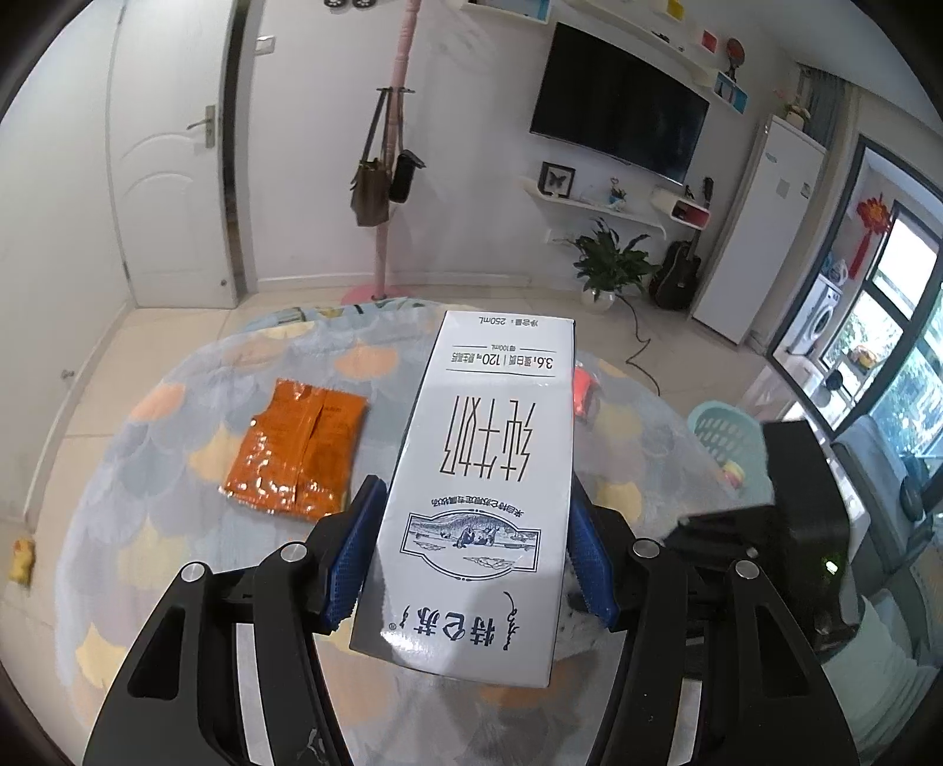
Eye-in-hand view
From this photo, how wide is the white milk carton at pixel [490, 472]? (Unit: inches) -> About 2.1 inches, judging by the image.
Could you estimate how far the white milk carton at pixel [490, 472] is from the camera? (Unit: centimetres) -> Somewhere near 10.1 centimetres.
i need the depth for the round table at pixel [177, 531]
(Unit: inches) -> Estimated at 6.2 inches.
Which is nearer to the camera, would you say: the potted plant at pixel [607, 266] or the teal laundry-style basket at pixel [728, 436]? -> That's the teal laundry-style basket.
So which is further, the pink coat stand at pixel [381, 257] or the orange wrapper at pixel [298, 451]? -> Farther: the pink coat stand
